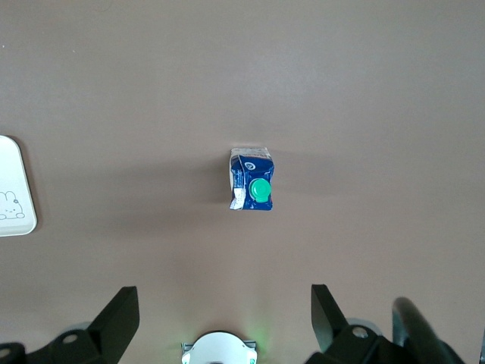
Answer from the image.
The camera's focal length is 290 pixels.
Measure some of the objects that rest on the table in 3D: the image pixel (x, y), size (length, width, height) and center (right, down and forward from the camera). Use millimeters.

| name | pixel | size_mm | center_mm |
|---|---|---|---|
| blue milk carton | [251, 169] | [77, 69, 194] | [14, -16, 536] |

